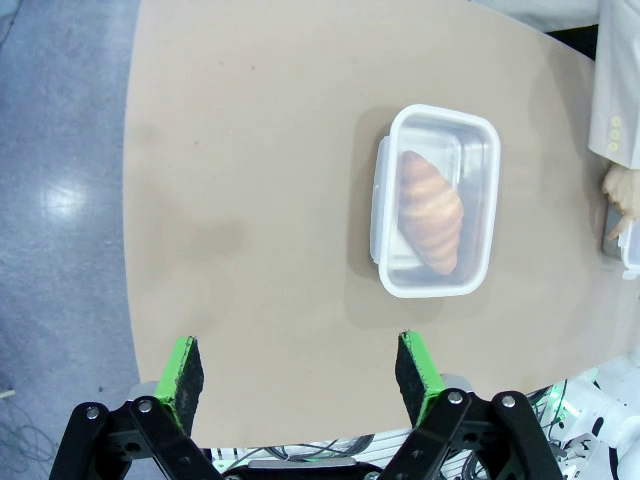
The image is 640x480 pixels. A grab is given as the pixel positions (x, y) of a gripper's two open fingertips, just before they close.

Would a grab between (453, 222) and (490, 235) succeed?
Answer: Yes

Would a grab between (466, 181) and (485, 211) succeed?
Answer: No

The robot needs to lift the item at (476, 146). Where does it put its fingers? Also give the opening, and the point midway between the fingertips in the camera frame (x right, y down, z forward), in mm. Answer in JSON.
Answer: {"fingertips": [[357, 254], [393, 240]], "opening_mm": 45, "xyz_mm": [71, -1, 403]}

